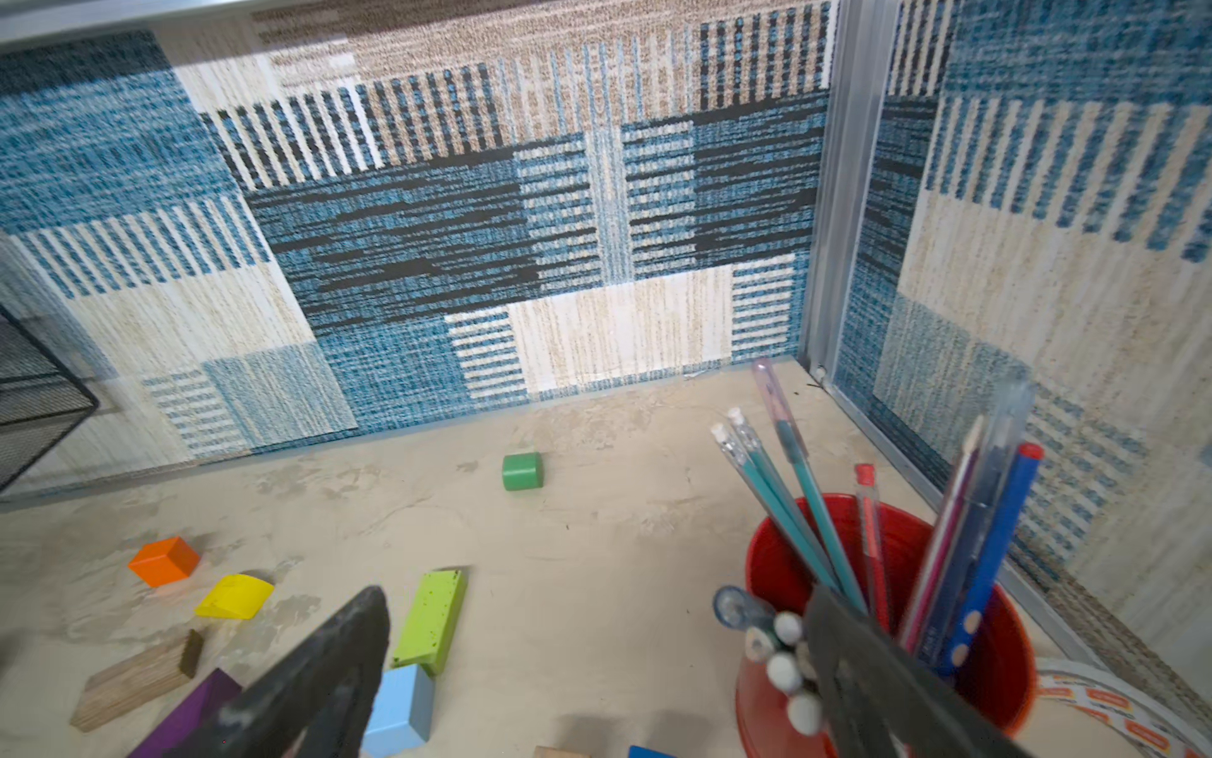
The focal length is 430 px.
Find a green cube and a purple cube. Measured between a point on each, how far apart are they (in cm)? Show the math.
Green cube: at (431, 619), depth ≈ 28.7 cm
Purple cube: at (216, 690), depth ≈ 26.2 cm
Gap in the image plane ≈ 12.6 cm
Depth gap = 28.7 - 26.2 = 2.5 cm
Total distance = √(gap in the image plane² + depth gap²) = √(12.6² + 2.5²) = 12.8 cm
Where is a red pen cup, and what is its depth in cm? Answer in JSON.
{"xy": [995, 680], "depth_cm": 15.4}
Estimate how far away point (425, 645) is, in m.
0.27
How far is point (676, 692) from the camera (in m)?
0.25
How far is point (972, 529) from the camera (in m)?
0.16
